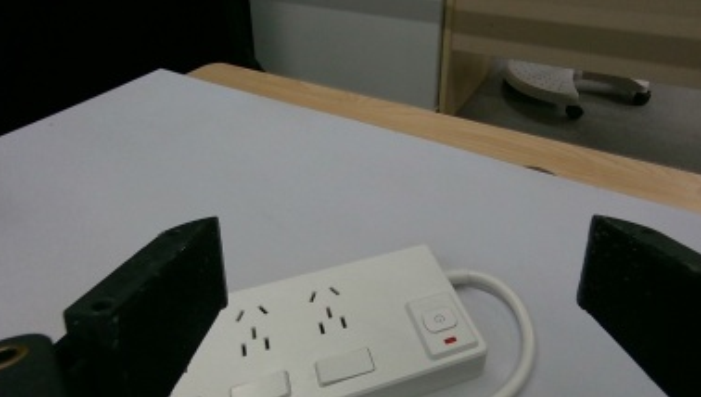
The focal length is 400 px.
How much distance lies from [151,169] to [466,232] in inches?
12.13

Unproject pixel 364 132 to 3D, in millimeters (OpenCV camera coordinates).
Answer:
(16, -71, 437)

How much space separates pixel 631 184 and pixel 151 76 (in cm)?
62.0

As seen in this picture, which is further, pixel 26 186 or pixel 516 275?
pixel 26 186

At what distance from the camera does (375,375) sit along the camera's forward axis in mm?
203

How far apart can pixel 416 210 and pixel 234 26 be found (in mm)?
1270

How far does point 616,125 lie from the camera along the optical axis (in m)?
1.531

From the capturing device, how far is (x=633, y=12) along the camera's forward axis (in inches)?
42.96

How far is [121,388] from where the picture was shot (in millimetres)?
62

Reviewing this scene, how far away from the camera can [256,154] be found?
1.362 ft

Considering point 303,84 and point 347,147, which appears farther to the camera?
point 303,84

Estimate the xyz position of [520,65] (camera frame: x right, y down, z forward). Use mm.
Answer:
(760, -592, 1774)

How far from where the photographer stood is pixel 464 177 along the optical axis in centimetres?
36.7

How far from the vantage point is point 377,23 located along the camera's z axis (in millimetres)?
1424

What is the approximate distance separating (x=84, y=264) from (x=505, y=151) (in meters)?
0.400

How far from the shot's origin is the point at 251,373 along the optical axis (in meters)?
0.209

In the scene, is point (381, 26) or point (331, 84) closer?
point (381, 26)

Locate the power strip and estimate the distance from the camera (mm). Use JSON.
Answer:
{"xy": [345, 345], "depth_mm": 217}
